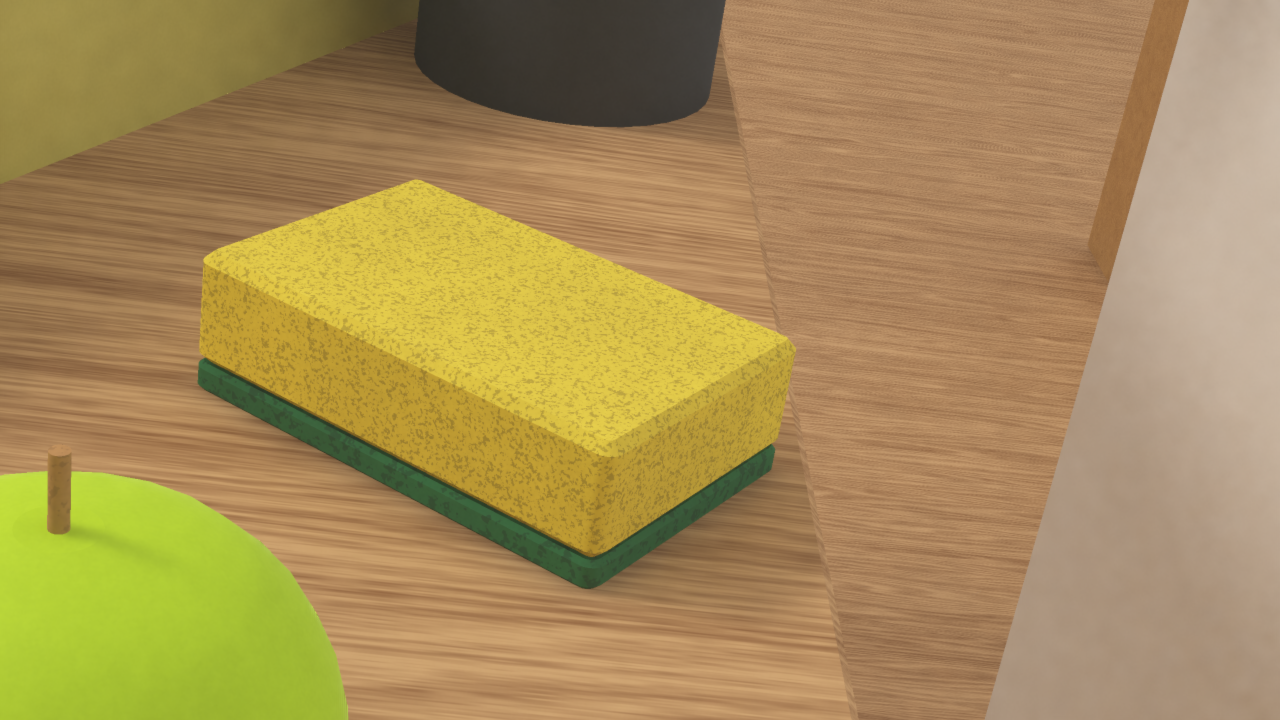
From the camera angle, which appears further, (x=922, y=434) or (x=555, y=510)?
(x=922, y=434)

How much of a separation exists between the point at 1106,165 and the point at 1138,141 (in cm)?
45.5

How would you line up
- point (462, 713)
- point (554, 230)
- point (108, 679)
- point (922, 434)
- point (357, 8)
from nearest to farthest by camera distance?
point (108, 679)
point (462, 713)
point (554, 230)
point (357, 8)
point (922, 434)

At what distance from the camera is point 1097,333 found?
50.94 inches

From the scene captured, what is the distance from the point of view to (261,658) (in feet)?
0.709

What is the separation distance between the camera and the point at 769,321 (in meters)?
0.442

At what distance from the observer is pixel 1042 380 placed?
214.0 cm

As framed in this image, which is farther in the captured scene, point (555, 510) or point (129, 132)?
point (129, 132)

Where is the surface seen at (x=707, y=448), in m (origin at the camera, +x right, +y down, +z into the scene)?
(0.012, 0.016, 0.351)

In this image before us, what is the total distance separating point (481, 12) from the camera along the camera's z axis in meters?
0.528

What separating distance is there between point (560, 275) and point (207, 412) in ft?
0.238

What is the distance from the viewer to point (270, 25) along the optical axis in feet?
1.726

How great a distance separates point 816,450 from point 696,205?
56.71 inches

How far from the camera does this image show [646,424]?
1.083 feet

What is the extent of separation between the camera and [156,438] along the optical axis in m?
0.358

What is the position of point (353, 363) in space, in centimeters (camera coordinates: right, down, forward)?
(-5.2, 0.1, 34.9)

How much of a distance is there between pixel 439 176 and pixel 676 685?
20.9 cm
